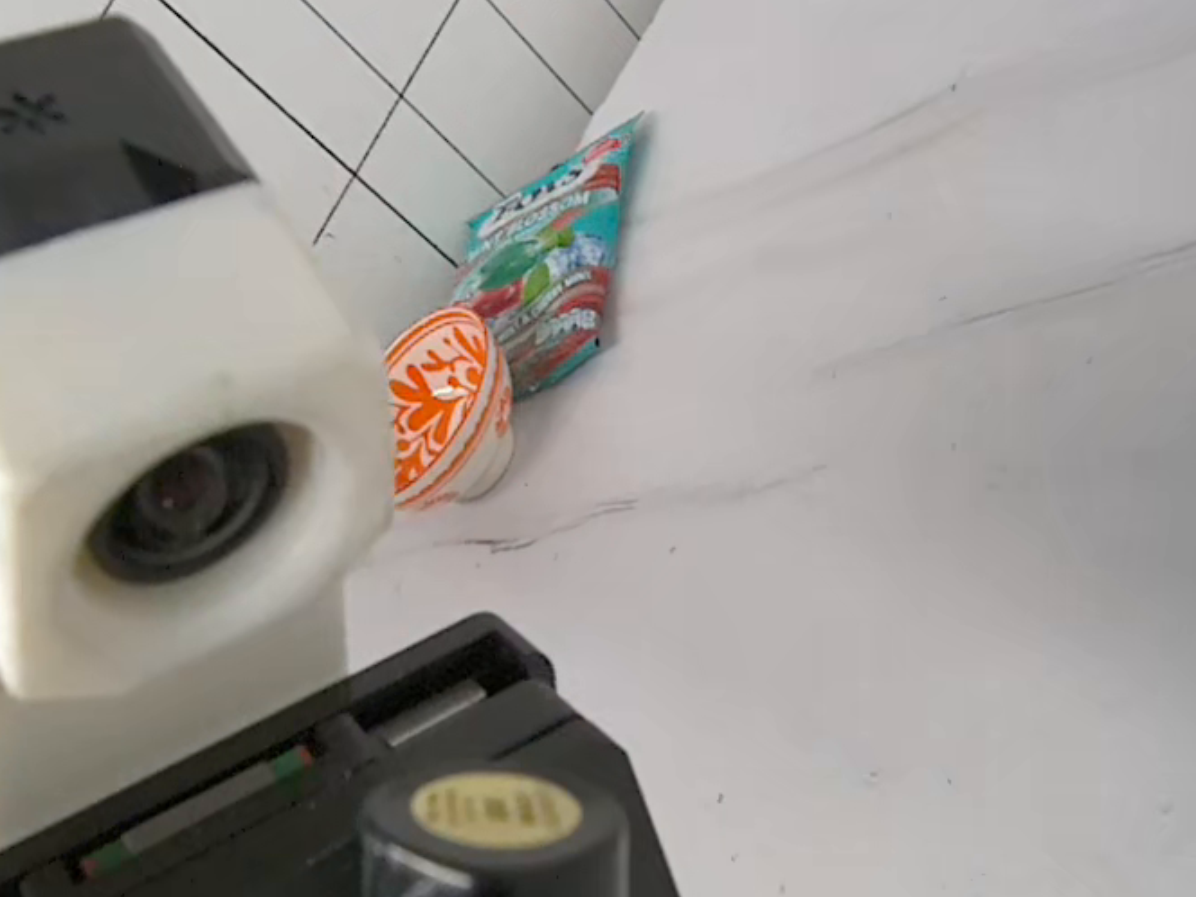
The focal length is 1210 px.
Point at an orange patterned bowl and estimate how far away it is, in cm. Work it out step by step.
Position in the image: (445, 353)
Edges: (446, 307), (456, 497)
Apparent size = √((456 − 446)² + (497 − 307)²) = 190 px
Real size ≈ 10.8 cm
Depth = focal length × real size / apparent size = 1210 × 10.8 / 190 = 68.8 cm
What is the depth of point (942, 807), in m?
0.408
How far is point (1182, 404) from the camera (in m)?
0.415
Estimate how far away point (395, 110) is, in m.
0.749
